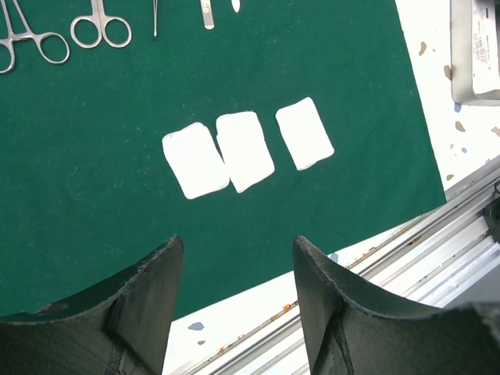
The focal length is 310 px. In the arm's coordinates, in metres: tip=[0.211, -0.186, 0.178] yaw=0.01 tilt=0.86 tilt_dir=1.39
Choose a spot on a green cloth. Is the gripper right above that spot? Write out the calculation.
Green cloth: at (92, 198)
Where the gripper would land: (208, 214)
Offset right in the image ≈ -0.107 m
Offset up in the image ≈ 0.015 m
Image right, in the arm's axes = (cos(yaw), sin(yaw)) = (cos(0.01), sin(0.01)) = (1.000, 0.010)
Image up, in the arm's axes = (-sin(yaw), cos(yaw)) = (-0.010, 1.000)
Move = offset right × image right + offset up × image up = -0.107 × (1.000, 0.010) + 0.015 × (-0.010, 1.000) = (-0.107, 0.014) m
Target = tip + move = (0.211, -0.186) + (-0.107, 0.014) = (0.104, -0.172) m
Length of the move = √((-0.107)² + 0.014²) = 0.108 m
Lined up (within 0.02 m)? 0.108 ≥ 0.02, so no
